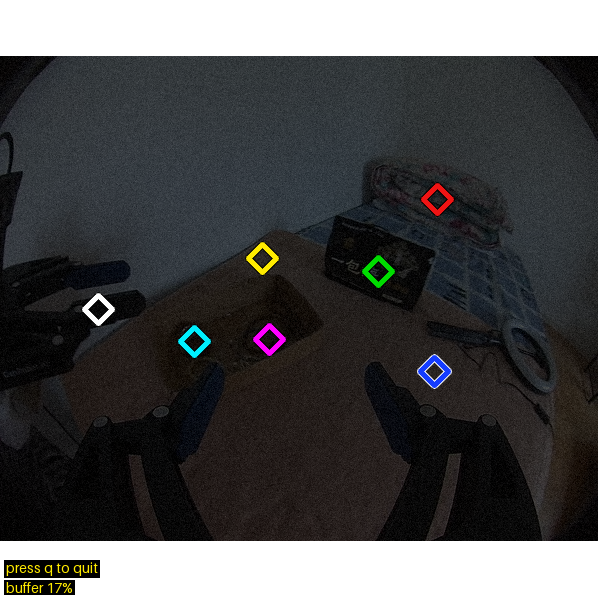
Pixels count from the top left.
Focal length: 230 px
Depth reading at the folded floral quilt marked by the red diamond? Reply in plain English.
Roughly 81.8cm from the viewpoint.
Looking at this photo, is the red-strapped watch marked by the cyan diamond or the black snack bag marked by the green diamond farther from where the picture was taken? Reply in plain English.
That's the black snack bag.
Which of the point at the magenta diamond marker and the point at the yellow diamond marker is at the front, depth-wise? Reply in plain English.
Closer: the point at the magenta diamond marker
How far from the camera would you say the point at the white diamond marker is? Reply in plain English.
10.2cm from the camera.
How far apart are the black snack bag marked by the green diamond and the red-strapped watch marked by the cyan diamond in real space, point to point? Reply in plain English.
It's about 39.3cm.
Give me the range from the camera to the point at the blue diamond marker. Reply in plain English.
Around 35.3cm.
